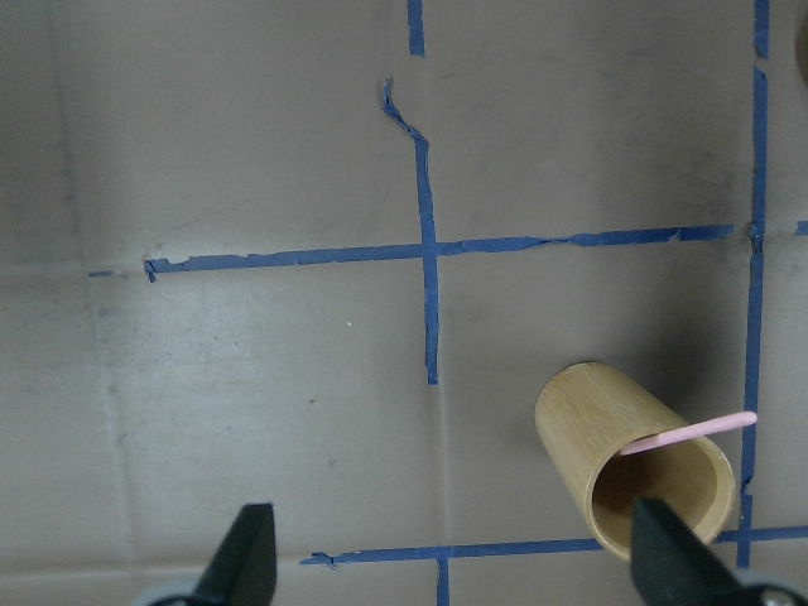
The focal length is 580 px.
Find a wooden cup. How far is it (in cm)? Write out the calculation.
Pixel: (594, 410)
Opposite edges: (538, 399), (713, 537)
Span in the image = sqrt((713 - 538)^2 + (537 - 399)^2) = 223 px
Actual span ≈ 14.3 cm
Depth = focal length * actual span / span in the image = 580 * 14.3 / 223 = 37.2 cm
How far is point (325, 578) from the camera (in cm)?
46.4
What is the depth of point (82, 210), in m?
0.419
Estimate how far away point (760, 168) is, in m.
0.411
